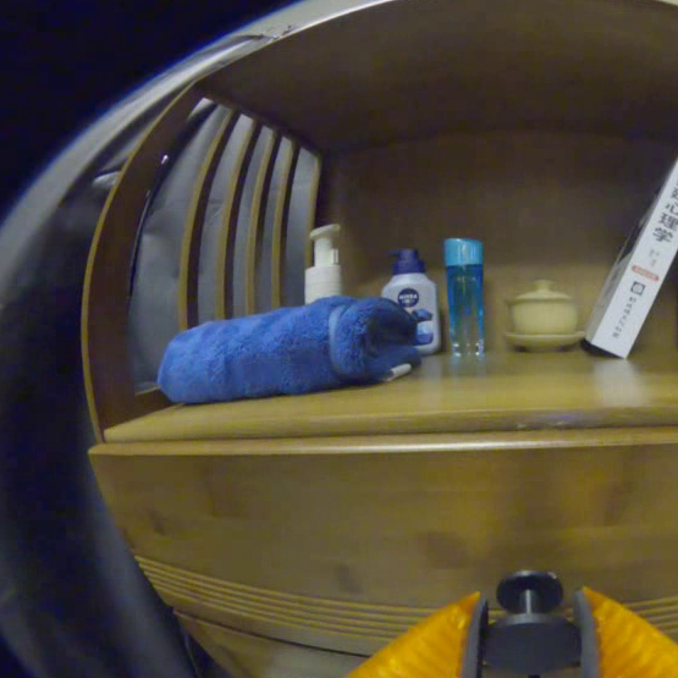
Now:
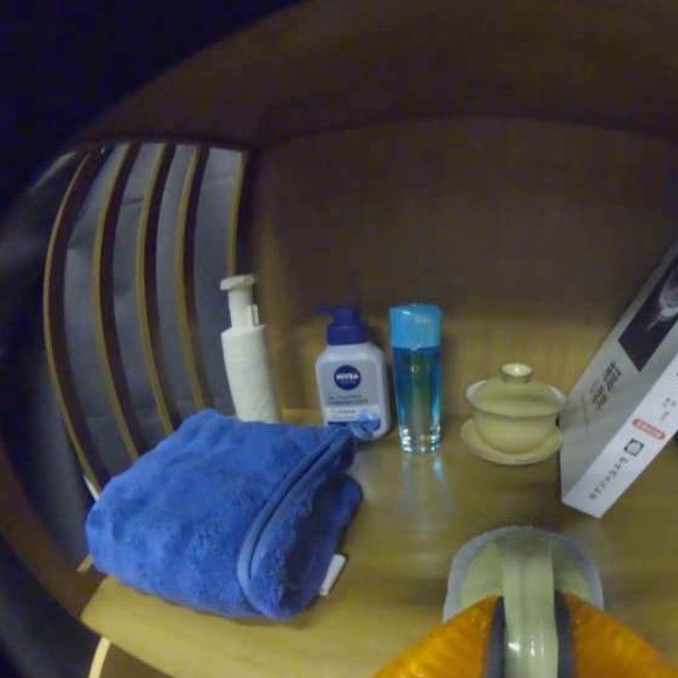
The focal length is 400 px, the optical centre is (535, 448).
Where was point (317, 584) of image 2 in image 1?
[382, 368]
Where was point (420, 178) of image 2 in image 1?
[456, 174]
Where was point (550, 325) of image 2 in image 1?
[564, 268]
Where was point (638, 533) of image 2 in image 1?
[661, 362]
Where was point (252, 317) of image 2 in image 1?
[333, 257]
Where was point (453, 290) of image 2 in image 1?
[487, 247]
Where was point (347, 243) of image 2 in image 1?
[404, 219]
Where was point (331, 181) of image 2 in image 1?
[389, 178]
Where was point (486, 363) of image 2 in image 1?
[519, 290]
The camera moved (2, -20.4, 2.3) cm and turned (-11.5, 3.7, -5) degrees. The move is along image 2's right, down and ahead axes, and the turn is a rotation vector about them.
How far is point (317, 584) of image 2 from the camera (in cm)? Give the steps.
Match in image 1: (382, 368)
Lens distortion: too large to triangulate
Depth by eye ≈ 19.3 cm
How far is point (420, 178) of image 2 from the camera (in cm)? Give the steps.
Match in image 1: (456, 174)
Lens distortion: too large to triangulate
Depth by eye ≈ 27.7 cm
